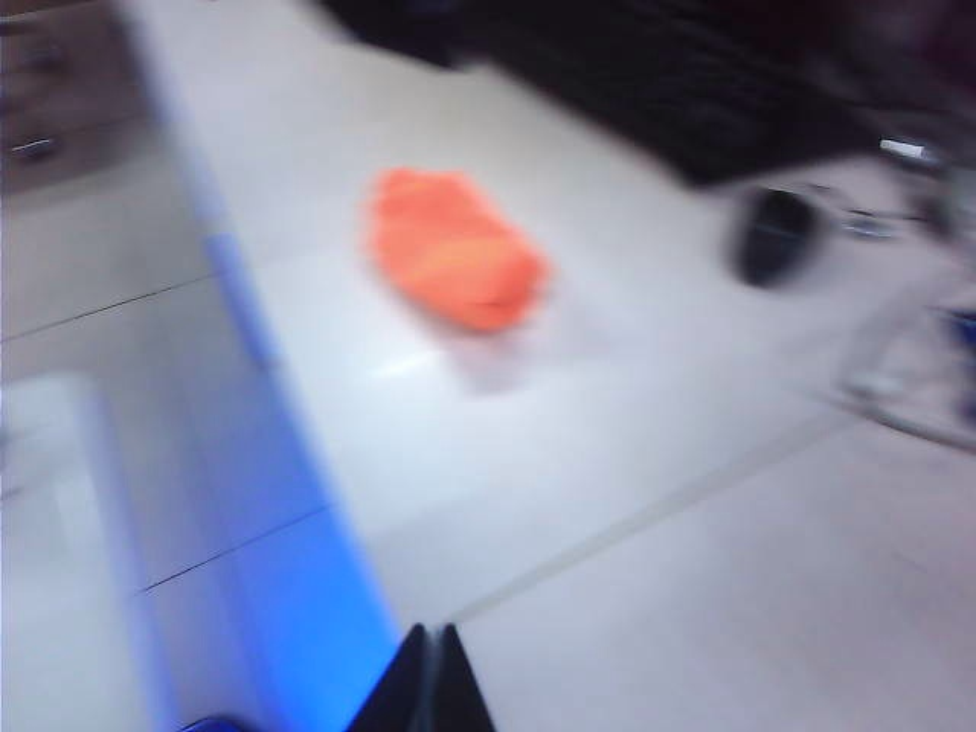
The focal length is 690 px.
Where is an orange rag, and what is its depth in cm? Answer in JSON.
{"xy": [443, 244], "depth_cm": 50.3}
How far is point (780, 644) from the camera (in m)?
0.390
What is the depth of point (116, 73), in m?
1.917
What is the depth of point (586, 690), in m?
0.370
